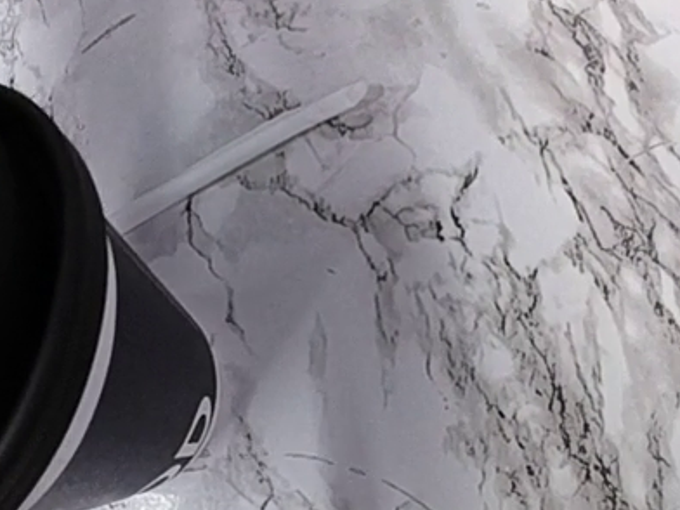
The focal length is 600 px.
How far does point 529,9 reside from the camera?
219 mm

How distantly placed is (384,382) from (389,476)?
2.8cm

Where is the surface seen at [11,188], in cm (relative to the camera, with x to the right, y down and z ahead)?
(-4.6, -1.0, 7.5)

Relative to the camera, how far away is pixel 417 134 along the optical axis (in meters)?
0.204

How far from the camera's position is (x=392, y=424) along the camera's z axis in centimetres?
17.3

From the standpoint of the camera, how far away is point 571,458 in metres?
0.163

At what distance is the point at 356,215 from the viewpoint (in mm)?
197

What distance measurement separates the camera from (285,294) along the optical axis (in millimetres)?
190

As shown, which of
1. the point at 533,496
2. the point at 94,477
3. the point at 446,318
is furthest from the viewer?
the point at 446,318

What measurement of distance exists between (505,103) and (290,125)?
7.7cm

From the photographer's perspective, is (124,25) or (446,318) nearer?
(446,318)

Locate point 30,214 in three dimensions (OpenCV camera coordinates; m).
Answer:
(-0.044, -0.006, 0.077)

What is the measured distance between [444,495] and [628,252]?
0.098 m

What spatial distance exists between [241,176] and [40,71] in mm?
118

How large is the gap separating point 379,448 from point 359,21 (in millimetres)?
158

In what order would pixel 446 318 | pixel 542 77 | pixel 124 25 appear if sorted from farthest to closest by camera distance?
pixel 124 25 → pixel 542 77 → pixel 446 318

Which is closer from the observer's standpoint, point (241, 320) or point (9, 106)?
point (9, 106)

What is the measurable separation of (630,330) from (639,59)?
10.8 centimetres

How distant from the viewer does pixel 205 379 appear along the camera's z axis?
0.160 metres

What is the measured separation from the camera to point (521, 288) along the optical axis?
182 mm

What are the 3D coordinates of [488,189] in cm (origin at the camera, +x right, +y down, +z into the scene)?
(4.9, -2.2, 19.5)

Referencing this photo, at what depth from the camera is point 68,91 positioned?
231 mm

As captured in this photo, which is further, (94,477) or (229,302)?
(229,302)
